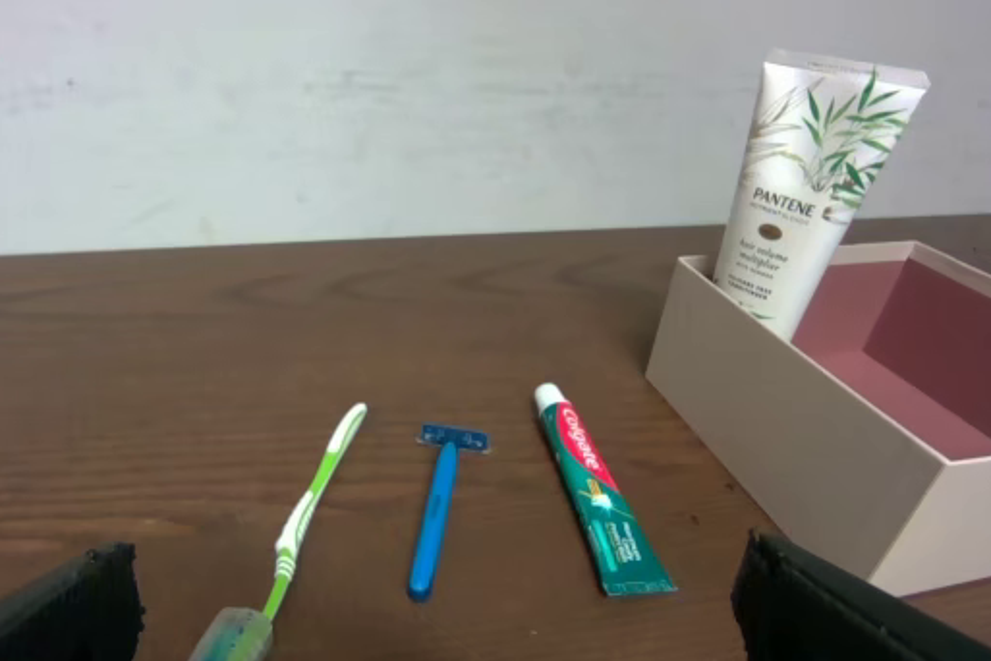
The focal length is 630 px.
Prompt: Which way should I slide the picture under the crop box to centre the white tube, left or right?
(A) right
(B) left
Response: B

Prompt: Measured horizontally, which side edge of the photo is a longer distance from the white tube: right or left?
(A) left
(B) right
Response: A

